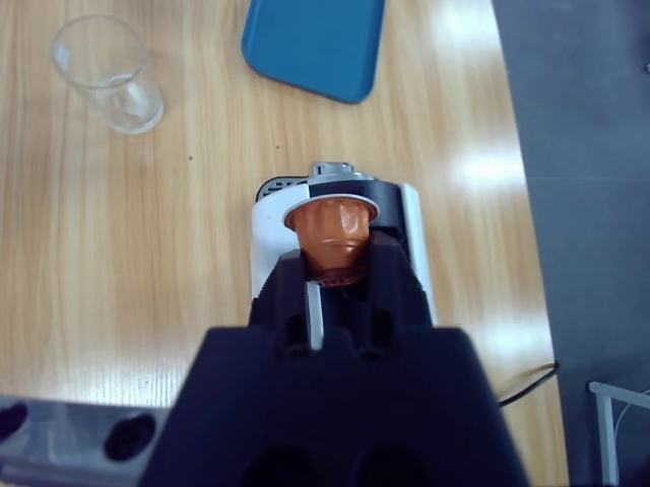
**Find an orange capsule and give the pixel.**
(x=330, y=228)

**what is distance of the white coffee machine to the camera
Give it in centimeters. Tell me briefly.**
The depth at the white coffee machine is 15.4 cm.

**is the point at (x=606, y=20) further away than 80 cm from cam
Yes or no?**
yes

